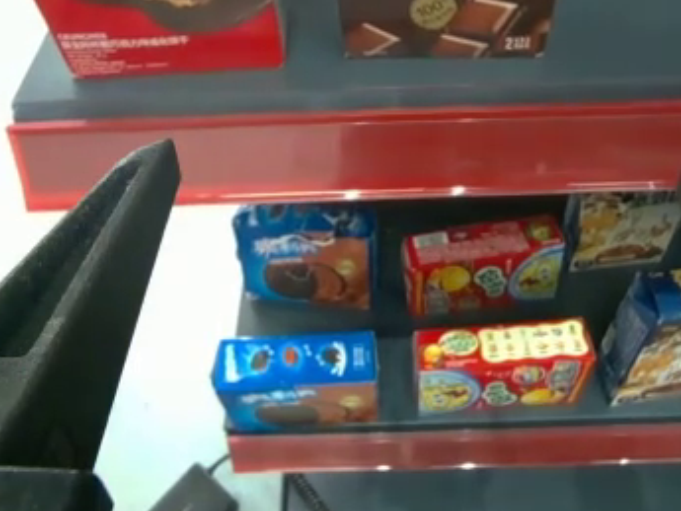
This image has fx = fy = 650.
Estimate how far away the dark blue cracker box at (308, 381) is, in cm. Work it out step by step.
Actual size: about 12.0 cm
Edges: (216, 387), (376, 377)
Size in pixels = sqrt((376 - 216)^2 + (387 - 377)^2) = 160 px
Distance from the camera = focal length * actual size / size in pixels = 650 * 12.0 / 160 = 48.8 cm
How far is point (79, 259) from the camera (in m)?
0.097
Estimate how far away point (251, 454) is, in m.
0.541
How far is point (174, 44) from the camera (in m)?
0.254
